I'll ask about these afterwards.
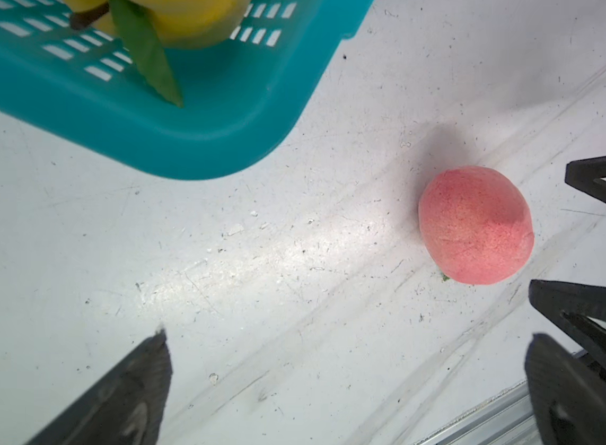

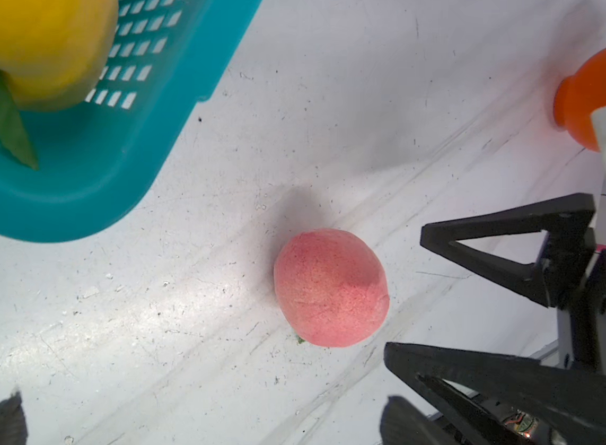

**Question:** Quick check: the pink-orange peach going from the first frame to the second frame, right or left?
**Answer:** left

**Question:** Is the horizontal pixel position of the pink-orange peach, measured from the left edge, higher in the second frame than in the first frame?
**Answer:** no

